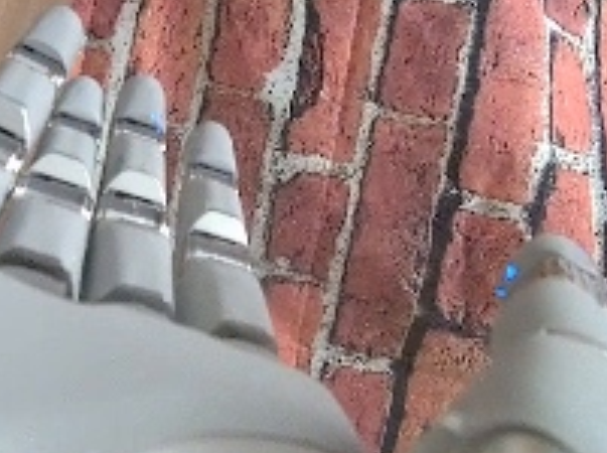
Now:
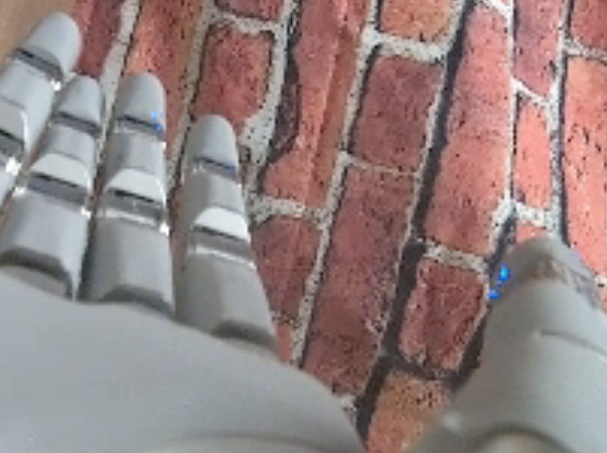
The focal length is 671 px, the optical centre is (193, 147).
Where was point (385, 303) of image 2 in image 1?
[419, 259]
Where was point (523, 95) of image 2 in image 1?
[557, 35]
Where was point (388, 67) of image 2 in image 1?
[414, 11]
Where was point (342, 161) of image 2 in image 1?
[370, 112]
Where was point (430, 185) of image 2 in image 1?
[464, 133]
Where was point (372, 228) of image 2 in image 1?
[405, 180]
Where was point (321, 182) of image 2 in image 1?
[348, 136]
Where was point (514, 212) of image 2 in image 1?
[554, 158]
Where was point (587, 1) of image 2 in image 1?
out of view
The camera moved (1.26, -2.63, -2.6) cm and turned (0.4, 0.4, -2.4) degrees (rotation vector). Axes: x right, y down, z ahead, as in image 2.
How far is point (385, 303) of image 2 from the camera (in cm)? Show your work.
Match in image 1: (419, 259)
Lens distortion: small, but non-square pixels can throw off triangulation
Estimated depth ≈ 54.7 cm
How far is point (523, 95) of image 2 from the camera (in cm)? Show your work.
Match in image 1: (557, 35)
Lens distortion: small, but non-square pixels can throw off triangulation
Estimated depth ≈ 56.1 cm
